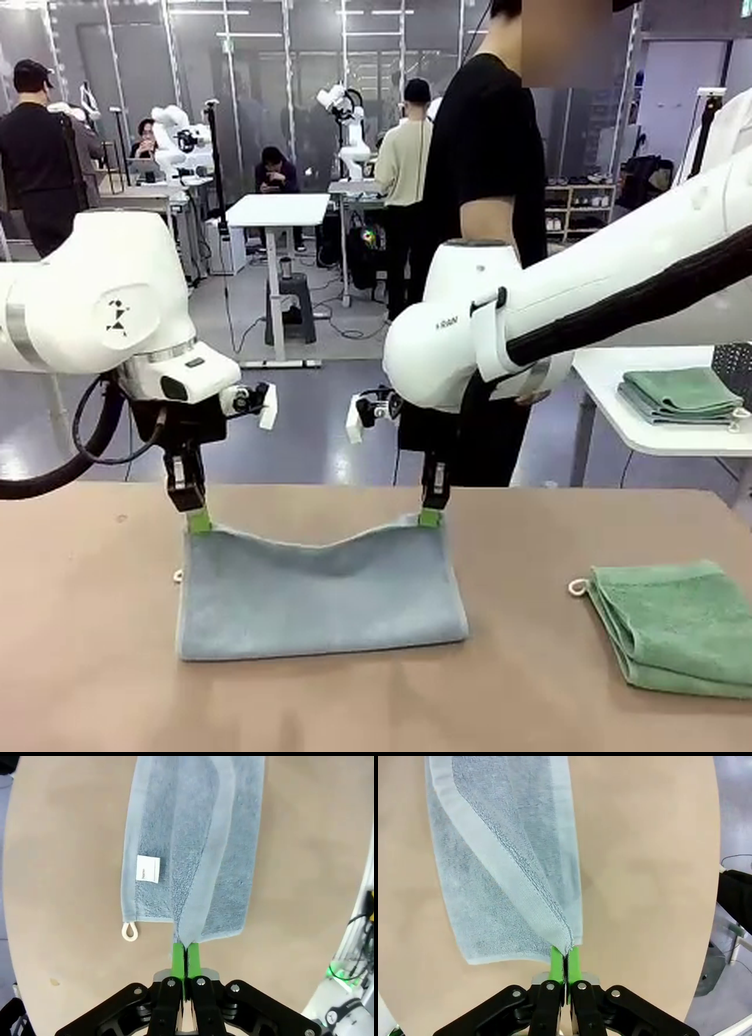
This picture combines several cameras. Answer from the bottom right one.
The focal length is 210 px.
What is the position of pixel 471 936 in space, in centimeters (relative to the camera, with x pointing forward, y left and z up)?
(23.0, 11.2, -4.3)

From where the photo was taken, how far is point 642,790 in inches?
8.12

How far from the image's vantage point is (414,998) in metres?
0.268

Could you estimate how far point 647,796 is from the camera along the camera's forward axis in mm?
208

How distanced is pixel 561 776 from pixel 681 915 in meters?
0.225

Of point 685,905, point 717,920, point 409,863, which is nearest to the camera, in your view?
point 409,863

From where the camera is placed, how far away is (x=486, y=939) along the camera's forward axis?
0.749 ft

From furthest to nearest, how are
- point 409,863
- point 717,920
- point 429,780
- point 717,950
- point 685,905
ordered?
point 717,920 → point 717,950 → point 685,905 → point 409,863 → point 429,780

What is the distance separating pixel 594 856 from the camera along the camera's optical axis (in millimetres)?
225

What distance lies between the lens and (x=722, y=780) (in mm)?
994

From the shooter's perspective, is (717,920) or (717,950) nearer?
(717,950)

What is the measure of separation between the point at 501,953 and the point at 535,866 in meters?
0.109

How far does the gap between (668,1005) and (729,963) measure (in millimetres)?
1739

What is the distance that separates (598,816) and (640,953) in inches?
7.14

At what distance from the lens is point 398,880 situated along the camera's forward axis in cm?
21.5

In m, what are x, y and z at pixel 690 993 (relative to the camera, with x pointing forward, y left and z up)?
(0.296, -0.217, -0.162)

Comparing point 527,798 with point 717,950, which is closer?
point 527,798

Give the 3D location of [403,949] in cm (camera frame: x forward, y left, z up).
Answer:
(24.2, 24.3, -7.4)

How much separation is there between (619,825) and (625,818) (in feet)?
0.039

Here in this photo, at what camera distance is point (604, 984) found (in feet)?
0.894

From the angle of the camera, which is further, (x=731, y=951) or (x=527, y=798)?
(x=731, y=951)

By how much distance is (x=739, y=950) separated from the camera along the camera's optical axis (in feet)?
4.511

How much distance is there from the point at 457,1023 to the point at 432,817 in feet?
0.738
